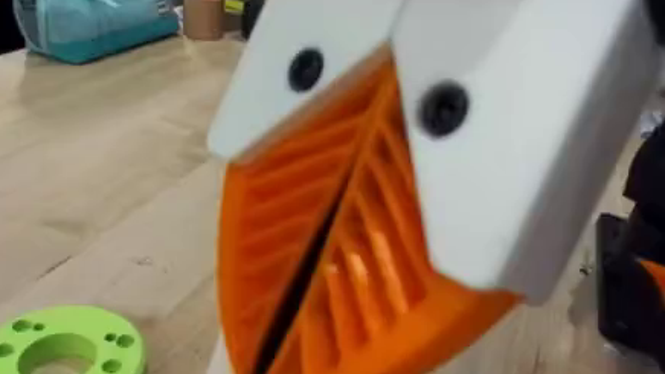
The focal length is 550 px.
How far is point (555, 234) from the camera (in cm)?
11.0
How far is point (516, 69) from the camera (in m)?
0.107
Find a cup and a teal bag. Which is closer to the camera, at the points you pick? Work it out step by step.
Cup: pixel (202, 12), depth ≈ 80.4 cm
Teal bag: pixel (90, 6), depth ≈ 66.4 cm
Compare the depths: 66.4 < 80.4
Closer: teal bag
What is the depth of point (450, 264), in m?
0.106
